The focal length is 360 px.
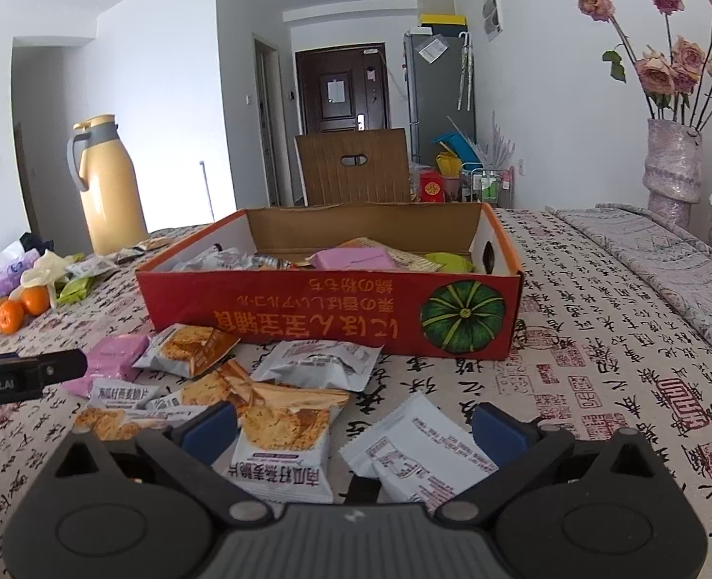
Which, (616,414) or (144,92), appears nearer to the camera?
(616,414)

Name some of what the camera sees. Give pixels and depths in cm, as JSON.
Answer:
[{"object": "red cardboard box", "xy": [336, 314], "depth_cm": 25.7}, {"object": "white packet", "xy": [420, 457], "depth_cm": 15.8}, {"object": "orange-and-white crisp packet", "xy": [285, 442], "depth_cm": 17.7}]

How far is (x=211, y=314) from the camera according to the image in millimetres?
284

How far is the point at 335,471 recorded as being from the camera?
172mm

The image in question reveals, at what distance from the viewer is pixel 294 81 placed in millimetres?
4089

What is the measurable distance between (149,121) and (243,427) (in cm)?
317.4

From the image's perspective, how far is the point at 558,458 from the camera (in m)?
0.067

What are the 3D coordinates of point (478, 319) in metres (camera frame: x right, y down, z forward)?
(0.082, 0.019, 0.233)

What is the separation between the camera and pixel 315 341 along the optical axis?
0.260 meters

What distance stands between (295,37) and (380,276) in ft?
16.144

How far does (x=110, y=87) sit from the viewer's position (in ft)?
7.487

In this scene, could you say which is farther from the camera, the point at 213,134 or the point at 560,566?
the point at 213,134

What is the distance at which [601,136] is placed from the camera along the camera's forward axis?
882mm

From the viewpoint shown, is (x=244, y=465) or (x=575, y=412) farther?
(x=575, y=412)

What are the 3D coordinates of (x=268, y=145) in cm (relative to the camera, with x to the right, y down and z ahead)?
(-90.6, -152.2, 350.7)

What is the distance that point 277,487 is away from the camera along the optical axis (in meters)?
0.156

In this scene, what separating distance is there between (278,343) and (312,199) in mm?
972

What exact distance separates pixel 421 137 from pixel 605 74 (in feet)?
6.953
